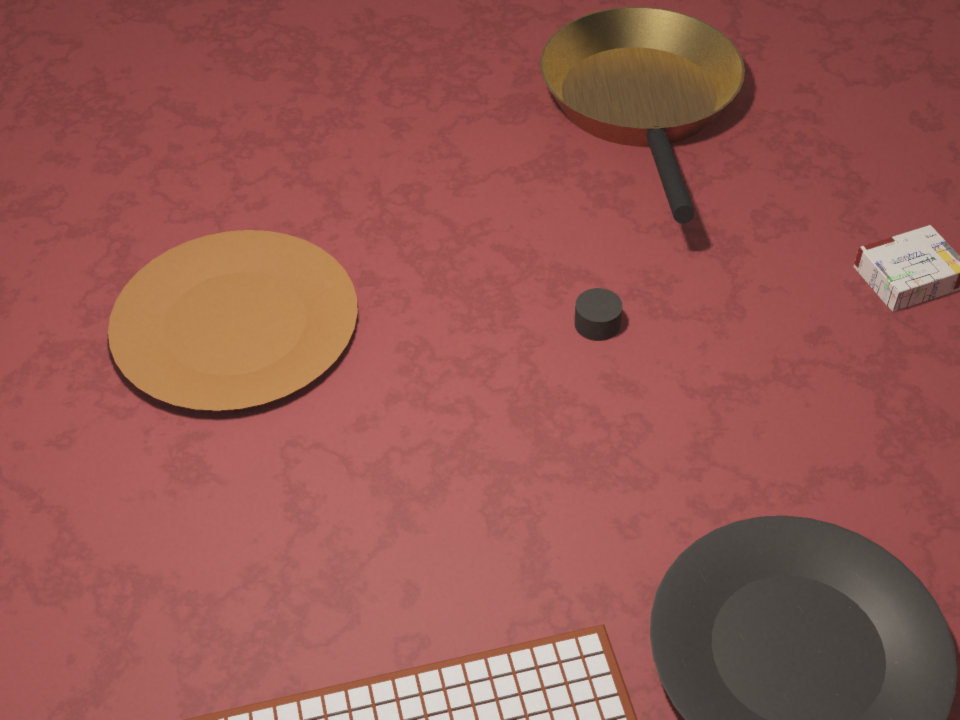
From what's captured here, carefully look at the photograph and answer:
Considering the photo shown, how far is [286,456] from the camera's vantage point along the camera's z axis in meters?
1.20

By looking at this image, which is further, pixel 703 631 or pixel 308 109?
pixel 308 109

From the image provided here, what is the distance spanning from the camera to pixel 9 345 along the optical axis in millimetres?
1295

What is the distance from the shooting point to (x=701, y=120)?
145.2 cm

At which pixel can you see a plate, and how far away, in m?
(232,320), 1.308 m

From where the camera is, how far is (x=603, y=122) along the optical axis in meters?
1.45

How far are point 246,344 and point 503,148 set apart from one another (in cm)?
40.1

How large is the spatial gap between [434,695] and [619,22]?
921mm

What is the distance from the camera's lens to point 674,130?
1.45 metres

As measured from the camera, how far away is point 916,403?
1.23 metres

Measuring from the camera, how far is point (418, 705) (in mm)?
1012

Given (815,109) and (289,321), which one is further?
(815,109)

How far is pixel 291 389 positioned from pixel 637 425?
33.1 centimetres

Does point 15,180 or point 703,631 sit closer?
point 703,631

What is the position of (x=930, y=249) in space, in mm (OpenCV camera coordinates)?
(463, -114, 1326)

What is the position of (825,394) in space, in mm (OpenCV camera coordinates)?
(332, 33, 1238)

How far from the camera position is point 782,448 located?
1.20 metres

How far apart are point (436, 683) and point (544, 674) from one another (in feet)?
0.28
